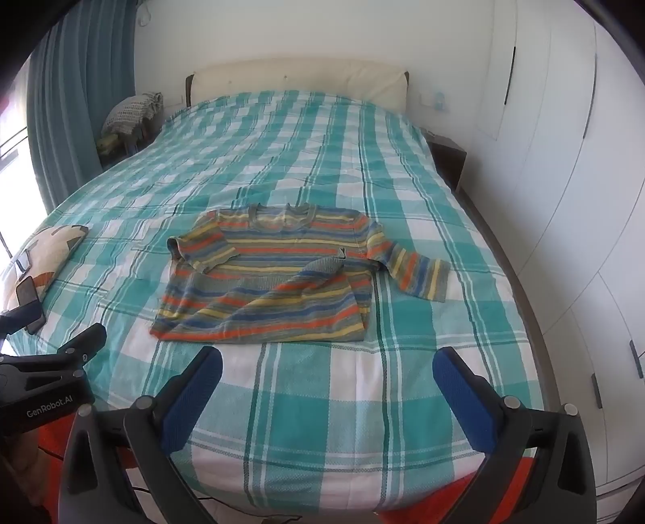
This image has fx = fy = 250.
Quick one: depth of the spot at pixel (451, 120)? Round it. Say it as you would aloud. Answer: One hundred fifty centimetres.
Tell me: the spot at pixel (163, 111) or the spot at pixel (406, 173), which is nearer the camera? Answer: The spot at pixel (406, 173).
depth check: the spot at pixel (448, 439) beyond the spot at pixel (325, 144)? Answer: Nope.
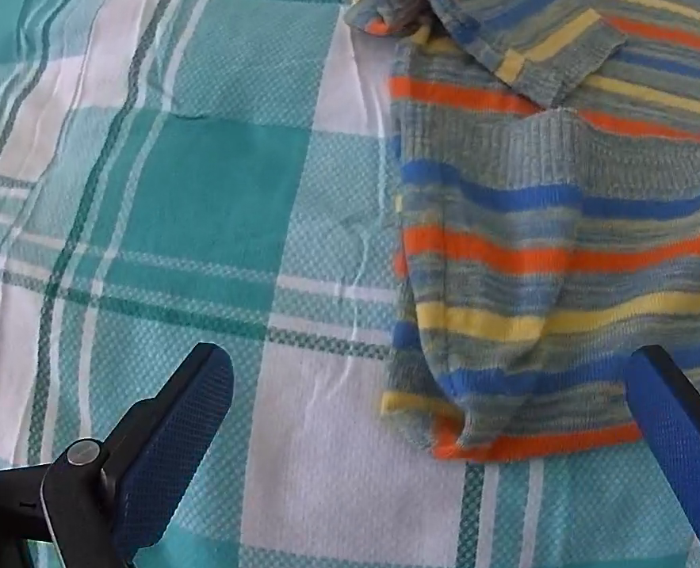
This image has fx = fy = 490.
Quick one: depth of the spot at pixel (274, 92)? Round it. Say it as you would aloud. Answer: Twenty-one centimetres.
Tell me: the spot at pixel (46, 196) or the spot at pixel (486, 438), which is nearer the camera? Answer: The spot at pixel (486, 438).
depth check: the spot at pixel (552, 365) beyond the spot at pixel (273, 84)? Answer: Nope.
